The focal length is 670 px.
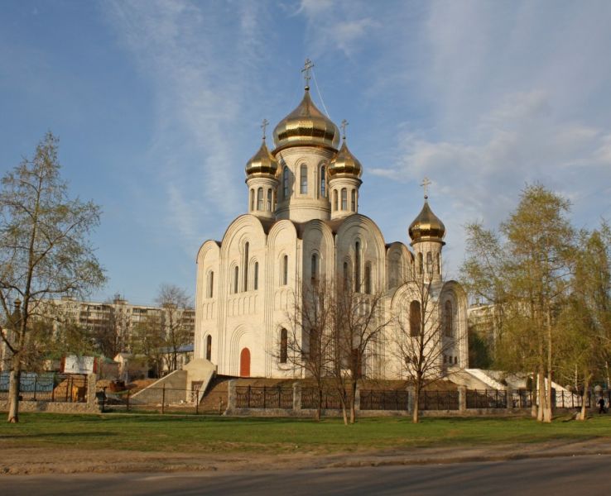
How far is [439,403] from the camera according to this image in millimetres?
31078

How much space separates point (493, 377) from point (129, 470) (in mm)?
32553

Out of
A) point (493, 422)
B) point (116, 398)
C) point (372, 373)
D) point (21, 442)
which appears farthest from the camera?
point (372, 373)

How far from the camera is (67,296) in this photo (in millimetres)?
21125

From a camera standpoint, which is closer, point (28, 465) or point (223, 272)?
point (28, 465)

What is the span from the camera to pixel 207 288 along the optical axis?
44344 mm

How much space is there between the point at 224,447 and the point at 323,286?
1650cm

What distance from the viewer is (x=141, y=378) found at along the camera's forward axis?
5356cm

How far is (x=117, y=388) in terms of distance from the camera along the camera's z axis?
3872cm

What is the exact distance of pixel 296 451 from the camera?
13.2 metres

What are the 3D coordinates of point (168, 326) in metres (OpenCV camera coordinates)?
(-12.48, 7.20, 61.16)

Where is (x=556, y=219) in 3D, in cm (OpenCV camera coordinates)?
(992, -113, 2652)

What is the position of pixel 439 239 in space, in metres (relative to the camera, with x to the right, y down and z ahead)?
(9.72, -0.63, 48.81)

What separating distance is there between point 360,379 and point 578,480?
75.5 feet

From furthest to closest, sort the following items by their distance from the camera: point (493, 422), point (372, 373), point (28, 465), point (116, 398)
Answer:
point (372, 373) → point (116, 398) → point (493, 422) → point (28, 465)

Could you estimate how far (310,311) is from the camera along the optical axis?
34.3 meters

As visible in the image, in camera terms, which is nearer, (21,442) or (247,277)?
(21,442)

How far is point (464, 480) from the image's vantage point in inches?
385

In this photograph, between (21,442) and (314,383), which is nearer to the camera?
(21,442)

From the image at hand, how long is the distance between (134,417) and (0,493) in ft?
49.7

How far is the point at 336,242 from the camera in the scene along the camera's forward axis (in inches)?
1592

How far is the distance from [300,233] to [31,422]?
21.6 metres

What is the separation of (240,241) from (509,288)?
2052cm
